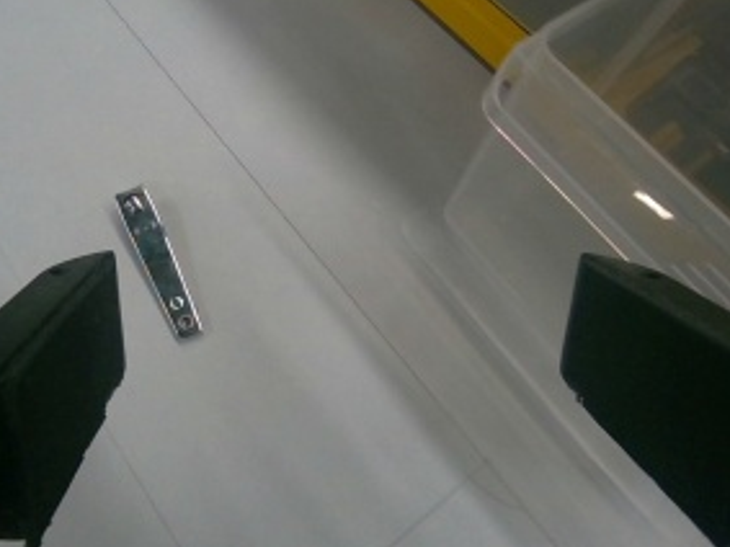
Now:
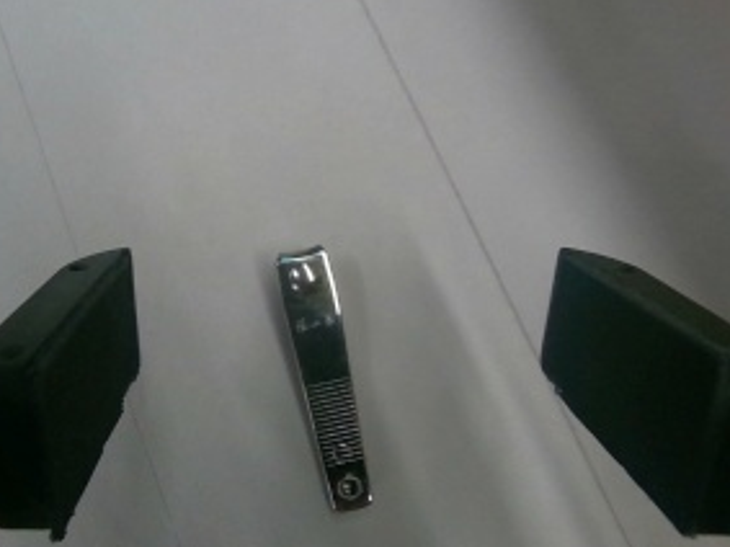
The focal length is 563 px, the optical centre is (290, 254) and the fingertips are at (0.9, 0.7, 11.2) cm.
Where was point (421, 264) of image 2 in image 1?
[213, 193]
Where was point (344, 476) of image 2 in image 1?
[181, 316]
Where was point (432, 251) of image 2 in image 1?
[217, 183]
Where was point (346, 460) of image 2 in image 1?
[180, 305]
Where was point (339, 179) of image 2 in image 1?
[151, 152]
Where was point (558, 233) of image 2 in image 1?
[303, 167]
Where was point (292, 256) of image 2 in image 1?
[125, 193]
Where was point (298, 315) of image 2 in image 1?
[134, 225]
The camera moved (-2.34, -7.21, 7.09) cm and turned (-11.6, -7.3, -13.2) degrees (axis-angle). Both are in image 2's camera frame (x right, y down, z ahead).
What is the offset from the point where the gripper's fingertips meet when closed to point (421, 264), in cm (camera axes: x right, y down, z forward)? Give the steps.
In image 1: (213, 193)
Lens distortion: small
Without the rotation = (213, 193) rotated by (11.6, 7.3, 13.2) degrees = (313, 67)
Shift in y = 67 - 264 = -197 px
Pixels from centre = 67 - 254 = -187 px
Depth = (focal length * move down - pixels from centre * move ahead) / shift = (563 * (-7.21) - (-187) * 7.09) / (-197) = (-4059.23 - (-1325.83)) / (-197) = -2733.4 / (-197) = 13.9 cm
Right of the camera = (x - centre x) * depth / focal length = (421 - 290) * 13.9 / 563 = 3.2 cm
Down from the camera = (y - centre y) * depth / focal length = (264 - 254) * 13.9 / 563 = 0.2 cm
From the fingertips = (right, down, depth) - fingertips = (3.2, 0.2, 13.9) - (0.9, 0.7, 11.2) = (2.3, -0.5, 2.7) cm
Would the fingertips close on that exact spot? no
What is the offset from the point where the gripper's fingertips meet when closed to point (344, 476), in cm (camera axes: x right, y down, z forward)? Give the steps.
In image 1: (181, 316)
Lens distortion: small
Without the rotation = (181, 316) rotated by (11.6, 7.3, 13.2) degrees = (255, 184)
Shift in y = 184 - 476 = -292 px
Pixels from centre = 184 - 254 = -70 px
Depth = (focal length * move down - pixels from centre * move ahead) / shift = (563 * (-7.21) - (-70) * 7.09) / (-292) = (-4059.23 - (-496.3)) / (-292) = -3562.93 / (-292) = 12.2 cm
Right of the camera = (x - centre x) * depth / focal length = (344 - 290) * 12.2 / 563 = 1.2 cm
Down from the camera = (y - centre y) * depth / focal length = (476 - 254) * 12.2 / 563 = 4.8 cm
From the fingertips = (right, down, depth) - fingertips = (1.2, 4.8, 12.2) - (0.9, 0.7, 11.2) = (0.3, 4.1, 1.0) cm
Would the fingertips close on that exact spot? no
